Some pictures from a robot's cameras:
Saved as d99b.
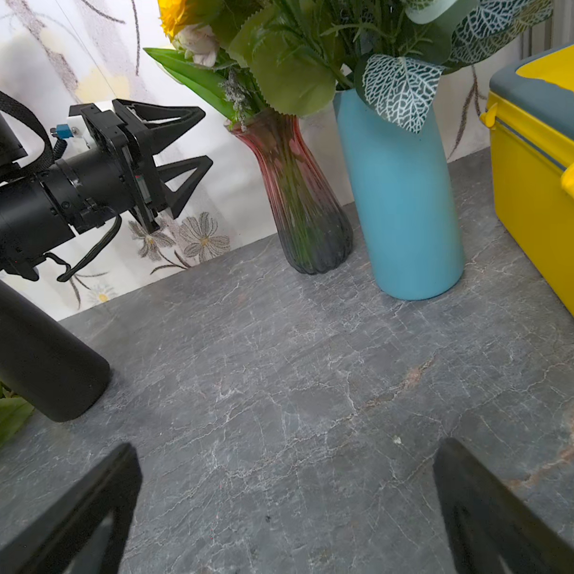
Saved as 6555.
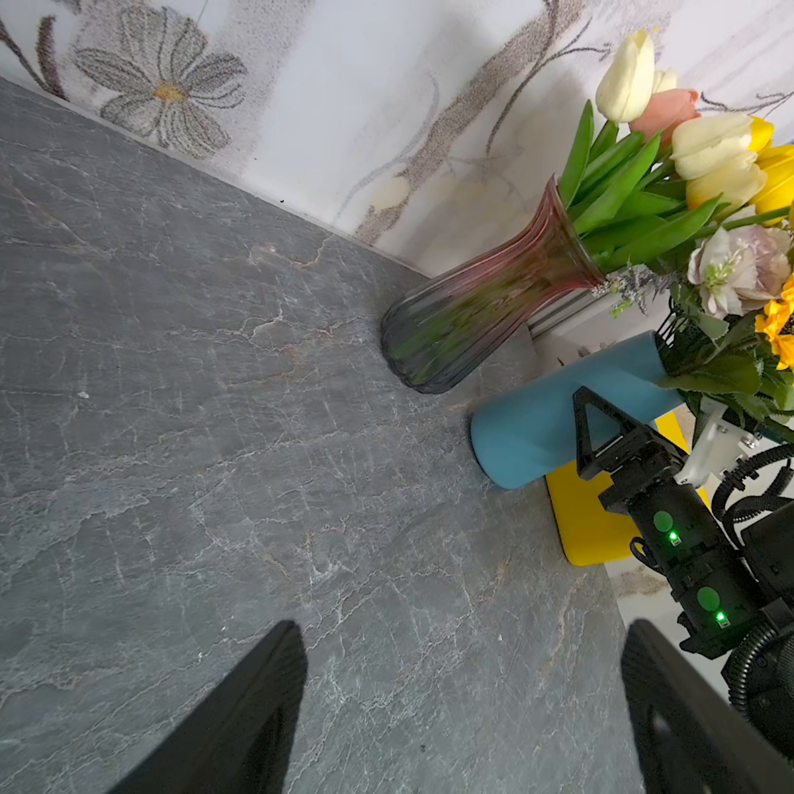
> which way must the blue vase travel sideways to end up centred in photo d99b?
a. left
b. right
a
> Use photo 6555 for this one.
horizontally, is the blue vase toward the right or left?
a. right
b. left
a
